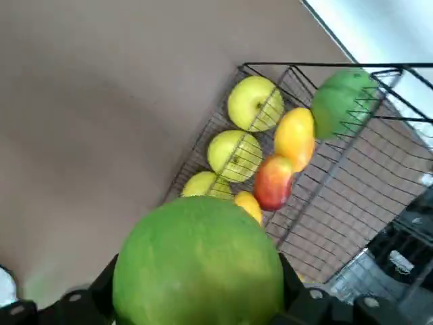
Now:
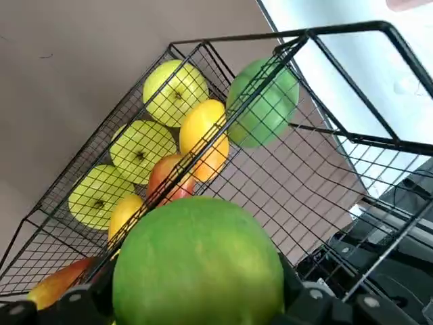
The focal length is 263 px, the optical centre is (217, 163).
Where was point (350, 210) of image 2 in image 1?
[420, 181]
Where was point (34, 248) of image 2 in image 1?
hidden
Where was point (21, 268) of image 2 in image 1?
hidden
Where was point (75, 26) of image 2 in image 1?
[162, 65]
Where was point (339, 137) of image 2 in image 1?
[400, 115]
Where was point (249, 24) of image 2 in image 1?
[303, 30]
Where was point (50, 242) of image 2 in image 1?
hidden
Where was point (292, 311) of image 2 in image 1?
on the gripper
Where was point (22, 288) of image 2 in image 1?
hidden
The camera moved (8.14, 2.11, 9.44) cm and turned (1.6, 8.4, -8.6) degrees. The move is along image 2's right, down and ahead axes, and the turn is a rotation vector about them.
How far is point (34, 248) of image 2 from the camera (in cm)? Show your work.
Same point in image 1: hidden, so can't triangulate
Depth ≈ 51.8 cm
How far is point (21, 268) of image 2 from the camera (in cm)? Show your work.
Same point in image 1: hidden, so can't triangulate
Depth ≈ 52.0 cm
